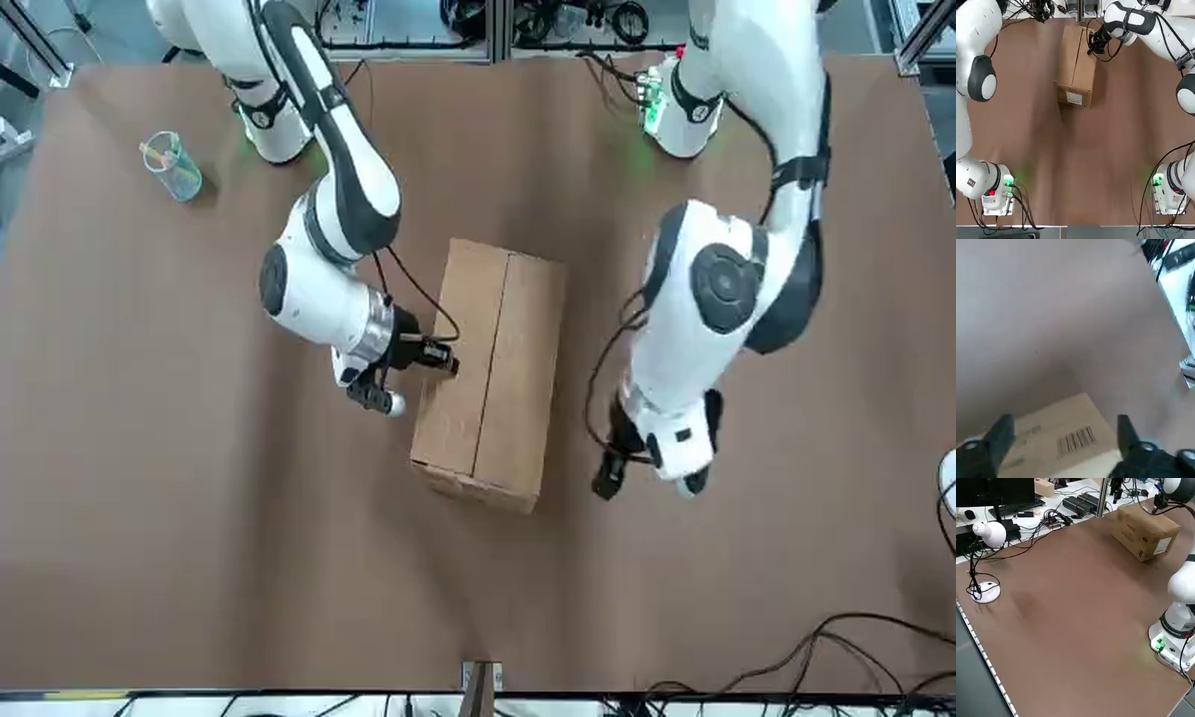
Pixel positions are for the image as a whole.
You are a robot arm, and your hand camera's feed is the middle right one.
The forward distance from the fingertips along the gripper's pointing direction to the box at pixel (x=1070, y=440) is 14 centimetres.
The TCP, moving up or down in the tool frame to center on the box at pixel (x=1070, y=440), needs to go 10 centimetres down.
